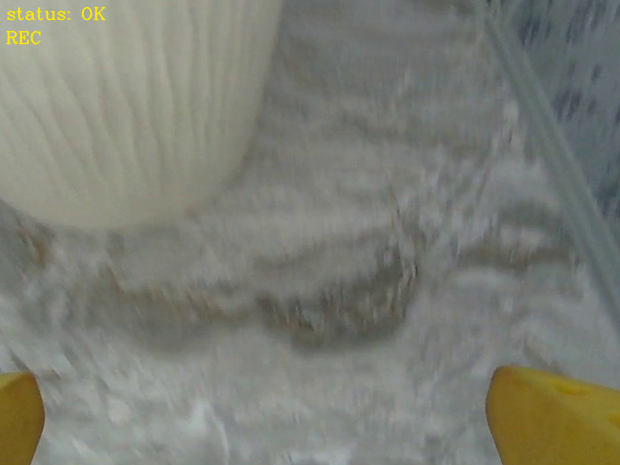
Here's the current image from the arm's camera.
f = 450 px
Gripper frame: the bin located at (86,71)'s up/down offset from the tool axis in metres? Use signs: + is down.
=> -0.049
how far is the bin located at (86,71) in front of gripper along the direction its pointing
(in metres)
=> 0.125
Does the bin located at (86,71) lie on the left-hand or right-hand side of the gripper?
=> left
